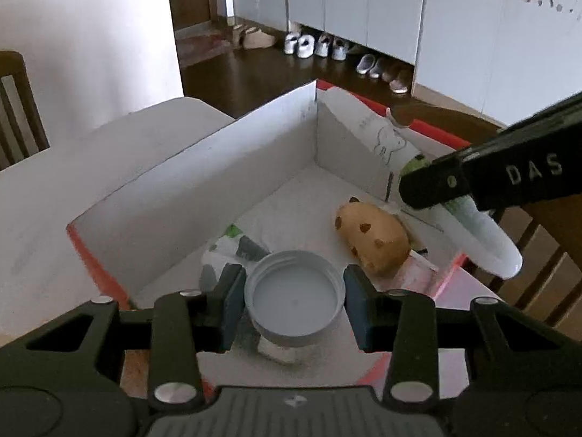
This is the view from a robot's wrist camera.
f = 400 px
- Guess how far the plush toy is from the lens. Roughly is fine.
- 31 cm.
- Determine the physical width of the plush toy. Roughly is fine.
- 5 cm.
